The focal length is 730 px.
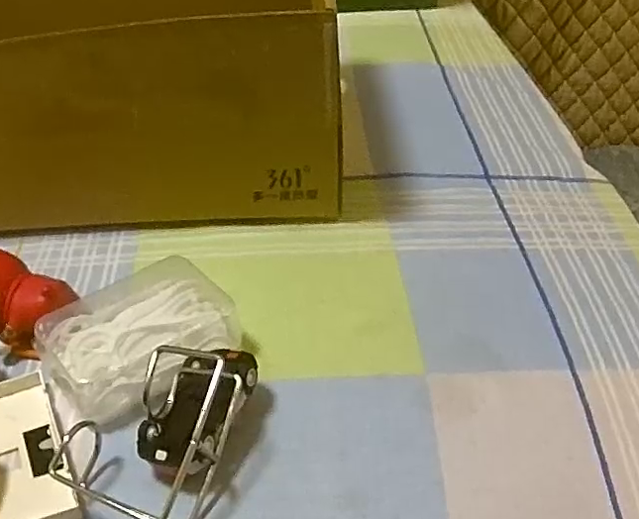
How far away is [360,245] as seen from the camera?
0.419 metres

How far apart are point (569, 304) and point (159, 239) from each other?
232mm

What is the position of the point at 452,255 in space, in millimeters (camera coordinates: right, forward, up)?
(75, 413, 4)

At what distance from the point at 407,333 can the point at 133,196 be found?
0.569 feet

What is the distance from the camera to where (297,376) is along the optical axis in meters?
0.338

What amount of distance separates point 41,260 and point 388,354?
20.8 cm

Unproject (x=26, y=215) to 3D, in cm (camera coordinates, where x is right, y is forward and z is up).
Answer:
(-17.3, 42.0, 3.0)

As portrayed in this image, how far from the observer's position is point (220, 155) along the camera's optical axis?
1.320ft

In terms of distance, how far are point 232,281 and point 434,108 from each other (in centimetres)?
24.0

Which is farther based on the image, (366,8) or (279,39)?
(366,8)

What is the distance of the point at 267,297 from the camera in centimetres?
38.4

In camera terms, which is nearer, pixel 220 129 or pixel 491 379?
pixel 491 379

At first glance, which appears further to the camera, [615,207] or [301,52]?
[615,207]

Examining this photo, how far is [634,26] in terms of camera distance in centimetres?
81.1

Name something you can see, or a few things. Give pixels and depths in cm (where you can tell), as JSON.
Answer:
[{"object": "wire clip", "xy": [193, 412]}, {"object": "open cardboard box", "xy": [79, 130], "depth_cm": 38.5}]

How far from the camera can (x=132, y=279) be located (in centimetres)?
34.8

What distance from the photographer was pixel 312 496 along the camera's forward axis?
0.286 metres

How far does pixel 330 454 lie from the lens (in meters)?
0.303
